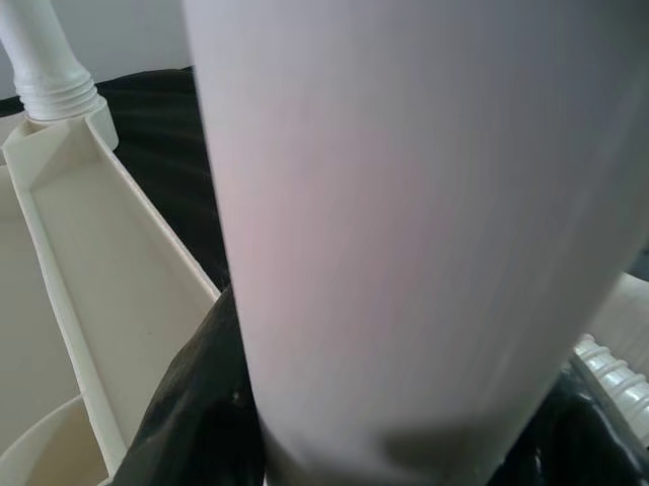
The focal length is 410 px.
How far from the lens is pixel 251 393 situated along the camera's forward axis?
0.201 feet

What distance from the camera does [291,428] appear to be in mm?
58

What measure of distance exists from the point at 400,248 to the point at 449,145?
0.013 metres

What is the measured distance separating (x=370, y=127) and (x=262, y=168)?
0.59 inches

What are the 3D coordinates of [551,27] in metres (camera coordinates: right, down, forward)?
(0.021, -0.020, 0.038)

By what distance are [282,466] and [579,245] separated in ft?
0.173

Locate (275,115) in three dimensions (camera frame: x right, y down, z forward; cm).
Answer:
(-0.6, -1.4, 4.7)

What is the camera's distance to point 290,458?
61mm

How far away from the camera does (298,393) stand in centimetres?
5.6

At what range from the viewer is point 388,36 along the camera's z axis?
0.040 metres

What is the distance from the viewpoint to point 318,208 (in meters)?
0.049

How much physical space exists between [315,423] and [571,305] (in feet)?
0.125

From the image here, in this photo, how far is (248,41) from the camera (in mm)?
45

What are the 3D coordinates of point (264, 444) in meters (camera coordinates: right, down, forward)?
(-0.009, 0.033, 0.064)

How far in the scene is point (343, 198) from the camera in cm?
4.7

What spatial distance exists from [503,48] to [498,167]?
0.012m

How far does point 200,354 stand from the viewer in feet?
0.205

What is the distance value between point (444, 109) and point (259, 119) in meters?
0.021
